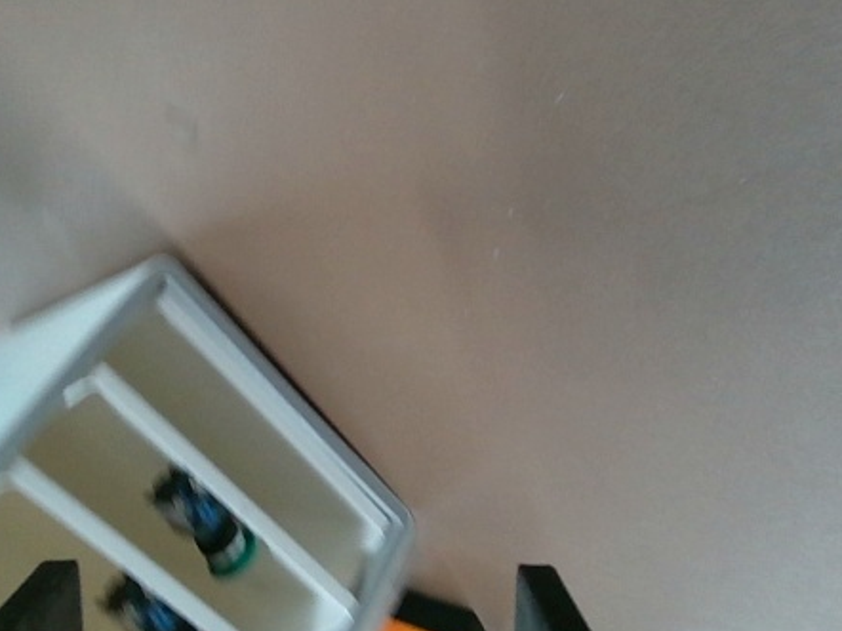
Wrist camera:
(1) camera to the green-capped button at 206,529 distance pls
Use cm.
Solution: I'd say 47.7 cm.
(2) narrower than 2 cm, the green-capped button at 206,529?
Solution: No.
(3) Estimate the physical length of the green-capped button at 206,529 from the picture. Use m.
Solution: Roughly 0.085 m.
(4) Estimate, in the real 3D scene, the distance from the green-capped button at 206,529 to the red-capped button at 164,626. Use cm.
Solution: I get 6.3 cm.
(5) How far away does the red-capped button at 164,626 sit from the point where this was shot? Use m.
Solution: 0.452 m or so.
